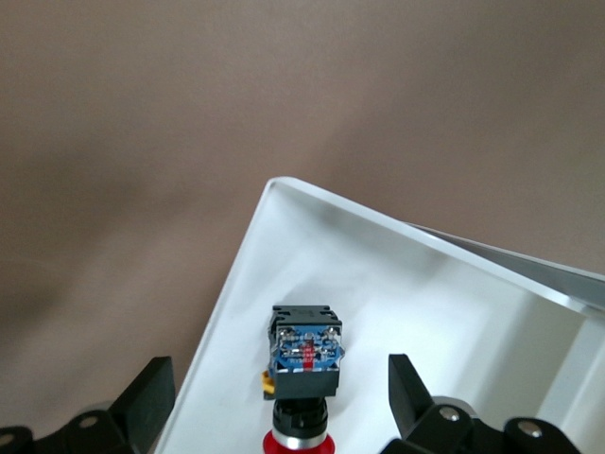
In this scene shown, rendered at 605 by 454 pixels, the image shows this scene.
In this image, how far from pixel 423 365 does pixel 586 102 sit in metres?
0.322

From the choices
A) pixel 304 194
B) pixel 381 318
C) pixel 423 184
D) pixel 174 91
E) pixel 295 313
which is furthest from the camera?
pixel 423 184

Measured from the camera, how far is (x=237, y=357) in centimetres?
26.1

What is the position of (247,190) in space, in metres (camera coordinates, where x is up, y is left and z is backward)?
(0.034, 0.052, -0.329)

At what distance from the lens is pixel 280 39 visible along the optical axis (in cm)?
31.3

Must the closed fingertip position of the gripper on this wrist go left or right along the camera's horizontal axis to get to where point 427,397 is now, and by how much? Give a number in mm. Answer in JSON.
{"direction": "right", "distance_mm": 50}

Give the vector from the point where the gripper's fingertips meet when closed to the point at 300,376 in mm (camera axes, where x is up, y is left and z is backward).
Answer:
(-17, -8, -25)

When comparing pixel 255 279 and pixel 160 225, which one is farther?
pixel 160 225

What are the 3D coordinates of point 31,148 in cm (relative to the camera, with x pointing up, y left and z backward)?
(6.5, 22.2, -29.4)

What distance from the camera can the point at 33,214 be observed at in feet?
0.992

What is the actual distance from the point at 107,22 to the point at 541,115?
40.8 cm

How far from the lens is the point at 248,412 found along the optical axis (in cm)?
26.9

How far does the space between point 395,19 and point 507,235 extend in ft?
0.794

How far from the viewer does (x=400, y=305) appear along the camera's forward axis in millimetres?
274

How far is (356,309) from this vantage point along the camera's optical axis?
269mm

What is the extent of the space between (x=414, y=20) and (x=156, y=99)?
24.0cm

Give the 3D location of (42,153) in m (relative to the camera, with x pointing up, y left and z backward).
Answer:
(0.061, 0.215, -0.296)

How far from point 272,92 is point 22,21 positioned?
19.7cm

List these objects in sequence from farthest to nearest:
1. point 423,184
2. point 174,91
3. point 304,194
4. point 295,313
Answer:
1. point 423,184
2. point 174,91
3. point 304,194
4. point 295,313

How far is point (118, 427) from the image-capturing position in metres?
0.106

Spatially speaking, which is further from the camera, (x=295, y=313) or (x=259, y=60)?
(x=259, y=60)

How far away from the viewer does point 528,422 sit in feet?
0.314

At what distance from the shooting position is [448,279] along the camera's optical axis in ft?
0.894

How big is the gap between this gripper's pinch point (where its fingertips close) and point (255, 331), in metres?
0.099

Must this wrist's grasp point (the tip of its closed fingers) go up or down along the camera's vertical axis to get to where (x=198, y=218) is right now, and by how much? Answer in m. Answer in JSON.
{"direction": "up", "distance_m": 0.069}

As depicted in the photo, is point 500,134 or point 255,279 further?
point 500,134

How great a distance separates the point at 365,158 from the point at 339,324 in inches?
7.47
